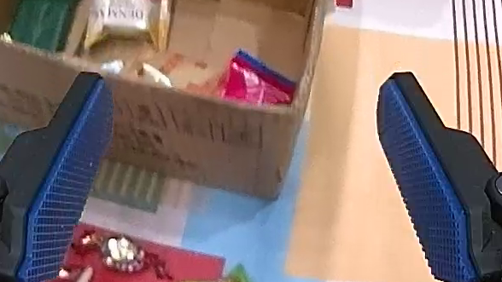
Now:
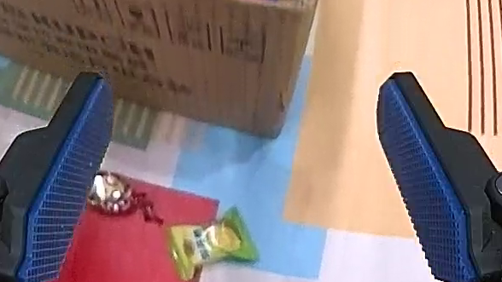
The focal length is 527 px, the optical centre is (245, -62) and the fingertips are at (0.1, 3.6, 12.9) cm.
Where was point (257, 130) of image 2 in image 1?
[259, 193]
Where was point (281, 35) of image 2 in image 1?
[275, 131]
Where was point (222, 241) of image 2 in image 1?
out of view
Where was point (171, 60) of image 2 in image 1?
[177, 142]
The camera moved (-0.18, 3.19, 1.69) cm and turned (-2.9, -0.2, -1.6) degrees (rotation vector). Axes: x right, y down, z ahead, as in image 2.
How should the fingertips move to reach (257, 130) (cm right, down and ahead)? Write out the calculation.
Same point in image 1: (259, 193)
Lens distortion: too large to triangulate
Depth by eye ~ 27.9 cm
Right of the camera ~ 0.7 cm
Down from the camera ~ 10.7 cm
Offset = (right, down, depth) - fingertips = (0.7, 10.7, 27.9) - (0.1, 3.6, 12.9) = (0.6, 7.1, 15.0) cm
Between the fingers? no
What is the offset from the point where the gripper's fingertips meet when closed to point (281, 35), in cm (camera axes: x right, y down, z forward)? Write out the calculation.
Same point in image 1: (275, 131)
Lens distortion: too large to triangulate
Depth by eye ~ 18.5 cm
Right of the camera = (x - centre x) * depth / focal length = (281 - 245) * 18.5 / 527 = 1.3 cm
Down from the camera = (y - centre y) * depth / focal length = (35 - (-62)) * 18.5 / 527 = 3.4 cm
Offset = (right, down, depth) - fingertips = (1.3, 3.4, 18.5) - (0.1, 3.6, 12.9) = (1.2, -0.2, 5.6) cm
Between the fingers? no
